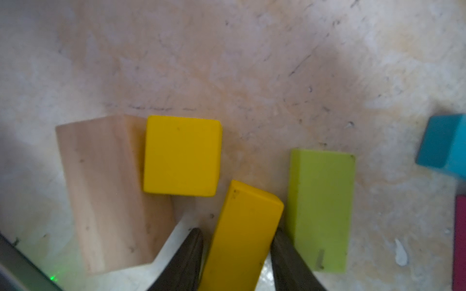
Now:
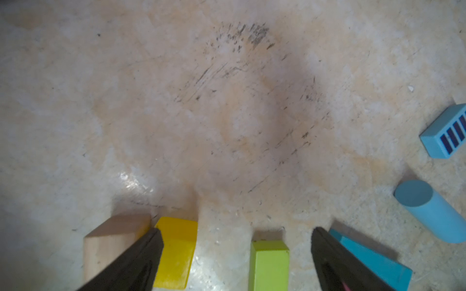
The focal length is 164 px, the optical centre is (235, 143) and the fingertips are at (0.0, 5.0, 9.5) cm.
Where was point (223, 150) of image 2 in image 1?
[242, 16]
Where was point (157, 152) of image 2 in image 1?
[151, 34]
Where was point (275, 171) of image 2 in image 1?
[327, 38]
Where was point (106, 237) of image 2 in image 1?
[84, 123]
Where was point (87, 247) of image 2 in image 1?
[61, 139]
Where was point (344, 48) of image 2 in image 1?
out of view
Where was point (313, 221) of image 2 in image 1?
[400, 109]
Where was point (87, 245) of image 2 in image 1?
[61, 136]
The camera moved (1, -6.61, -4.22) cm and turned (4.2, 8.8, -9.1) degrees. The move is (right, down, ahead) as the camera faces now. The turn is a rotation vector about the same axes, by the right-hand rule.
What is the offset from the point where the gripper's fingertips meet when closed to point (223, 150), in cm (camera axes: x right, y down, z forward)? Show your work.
In image 1: (242, 16)
Lens distortion: small
Corrected for the turn = (242, 16) rotated by (-4.2, -8.8, 9.1) degrees = (235, 35)
Shift in y = 35 - 150 = -115 px
Pixels from centre = 35 - 143 = -108 px
Depth = (focal length * move down - pixels from centre * move ahead) / shift = (164 * (-6.61) - (-108) * (-4.22)) / (-115) = (-1084.04 - 455.76) / (-115) = -1539.8 / (-115) = 13.4 cm
Right of the camera = (x - centre x) * depth / focal length = (223 - 235) * 13.4 / 164 = -1.0 cm
Down from the camera = (y - centre y) * depth / focal length = (150 - 143) * 13.4 / 164 = 0.6 cm
Offset = (right, down, depth) - fingertips = (-1.0, 0.6, 13.4) - (0.0, 5.0, 9.5) = (-1.0, -4.4, 3.9) cm
If I closed now, would that point be between the fingertips? no
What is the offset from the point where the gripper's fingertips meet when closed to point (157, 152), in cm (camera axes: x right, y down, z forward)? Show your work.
In image 1: (151, 34)
Lens distortion: small
Corrected for the turn = (151, 34) rotated by (-4.2, -8.8, 9.1) degrees = (141, 28)
Shift in y = 28 - 152 = -124 px
Pixels from centre = 28 - 143 = -115 px
Depth = (focal length * move down - pixels from centre * move ahead) / shift = (164 * (-6.61) - (-115) * (-4.22)) / (-124) = (-1084.04 - 485.3) / (-124) = -1569.34 / (-124) = 12.7 cm
Right of the camera = (x - centre x) * depth / focal length = (157 - 235) * 12.7 / 164 = -6.0 cm
Down from the camera = (y - centre y) * depth / focal length = (152 - 143) * 12.7 / 164 = 0.7 cm
Offset = (right, down, depth) - fingertips = (-6.0, 0.7, 12.7) - (0.0, 5.0, 9.5) = (-6.0, -4.3, 3.2) cm
If I closed now, would that point be between the fingertips? no
